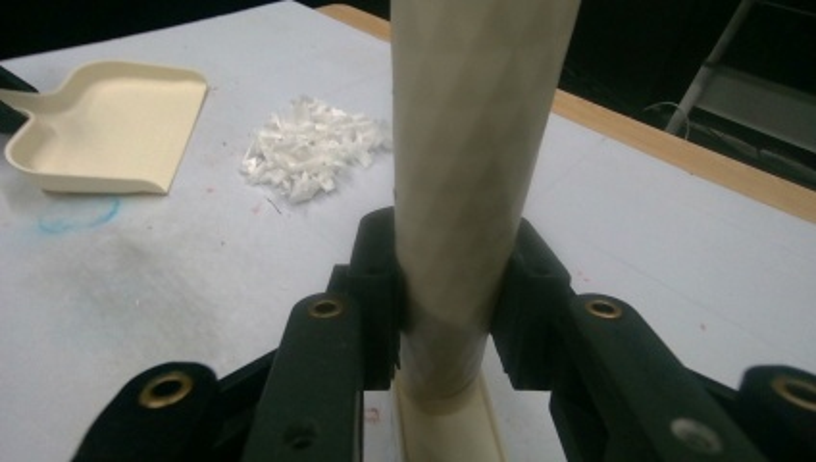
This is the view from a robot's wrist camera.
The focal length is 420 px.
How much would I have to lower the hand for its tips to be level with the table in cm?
12.4 cm.
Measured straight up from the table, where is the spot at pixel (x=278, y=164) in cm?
1.5 cm.
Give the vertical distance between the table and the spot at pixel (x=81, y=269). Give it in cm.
0.0 cm.
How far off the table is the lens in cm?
20.7 cm.
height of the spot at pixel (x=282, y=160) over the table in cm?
1.9 cm.
